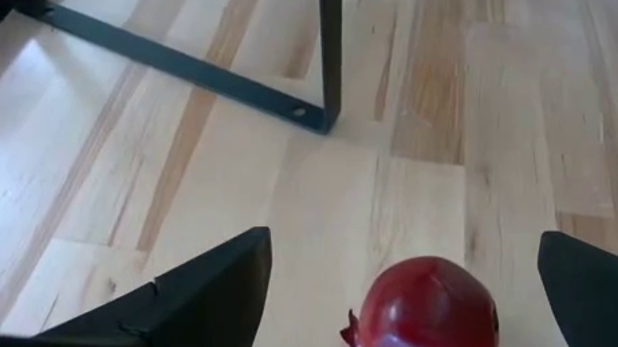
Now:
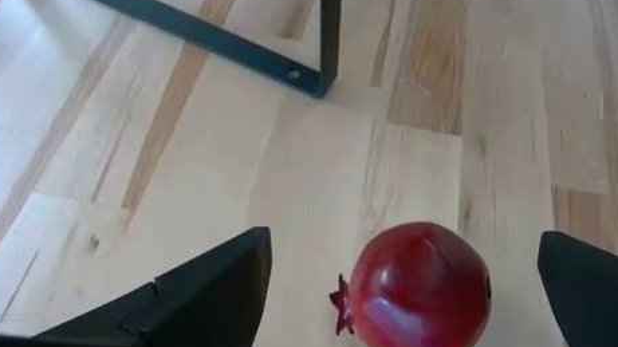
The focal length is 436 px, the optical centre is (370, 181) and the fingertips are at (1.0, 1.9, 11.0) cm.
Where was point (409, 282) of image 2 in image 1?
[417, 317]
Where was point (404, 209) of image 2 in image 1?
[410, 243]
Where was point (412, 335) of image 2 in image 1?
out of view
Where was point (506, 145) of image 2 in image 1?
[509, 173]
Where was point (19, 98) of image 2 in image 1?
[39, 146]
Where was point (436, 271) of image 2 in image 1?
[443, 305]
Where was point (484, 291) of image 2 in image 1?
[491, 324]
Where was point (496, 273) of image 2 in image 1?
[503, 305]
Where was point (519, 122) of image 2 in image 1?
[520, 150]
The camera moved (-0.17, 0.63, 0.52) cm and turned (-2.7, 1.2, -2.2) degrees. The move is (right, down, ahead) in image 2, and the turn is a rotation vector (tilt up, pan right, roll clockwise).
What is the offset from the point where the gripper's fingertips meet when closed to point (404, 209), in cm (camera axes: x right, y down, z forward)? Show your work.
In image 1: (410, 243)
Lens distortion: small, but the shift is too small to rely on once the turn is undone
Depth ≈ 19.3 cm
Right of the camera = (x − centre x) × depth ÷ focal length = (404 − 370) × 19.3 ÷ 436 = 1.5 cm
Down from the camera = (y − centre y) × depth ÷ focal length = (209 − 181) × 19.3 ÷ 436 = 1.2 cm
Offset = (right, down, depth) − fingertips = (1.5, 1.2, 19.3) − (1.0, 1.9, 11.0) = (0.5, -0.7, 8.3) cm
Would closing now pinch that exact spot? no
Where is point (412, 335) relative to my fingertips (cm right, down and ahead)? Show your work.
In image 1: out of view, so can't triangulate
Depth ≈ 13.1 cm
Right of the camera = (x − centre x) × depth ÷ focal length = (412 − 370) × 13.1 ÷ 436 = 1.3 cm
Down from the camera = (y − centre y) × depth ÷ focal length = (335 − 181) × 13.1 ÷ 436 = 4.6 cm
Offset = (right, down, depth) − fingertips = (1.3, 4.6, 13.1) − (1.0, 1.9, 11.0) = (0.3, 2.7, 2.1) cm
Would closing now pinch that exact spot? no
